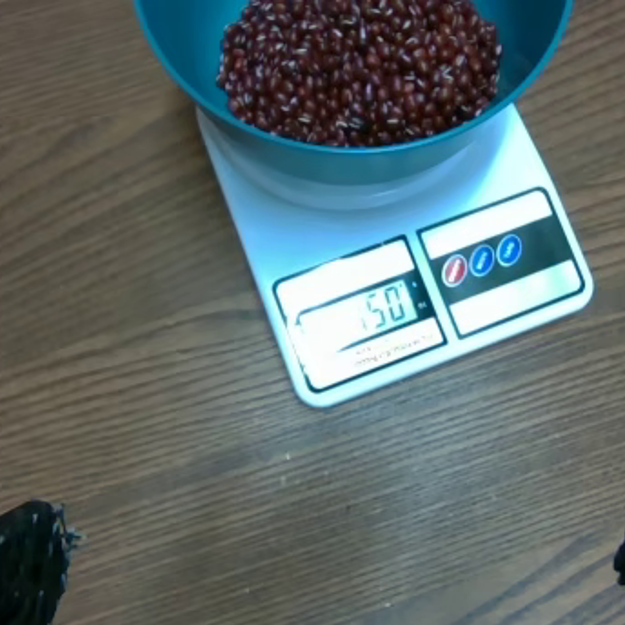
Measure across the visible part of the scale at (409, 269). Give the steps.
Real size ≈ 15.1 cm
Edges: (250, 264), (540, 158)
Apparent size = √((540 − 250)² + (264 − 158)²) = 309 px
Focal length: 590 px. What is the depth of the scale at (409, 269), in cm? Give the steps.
Distance from the camera = focal length × real size ÷ apparent size = 590 × 15.1 ÷ 309 = 28.8 cm
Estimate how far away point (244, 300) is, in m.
0.296
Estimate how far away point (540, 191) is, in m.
0.288
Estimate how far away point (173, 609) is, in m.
0.263
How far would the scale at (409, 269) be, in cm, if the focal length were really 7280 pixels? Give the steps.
Distance from the camera = focal length × real size ÷ apparent size = 7280 × 15.1 ÷ 309 = 355.8 cm
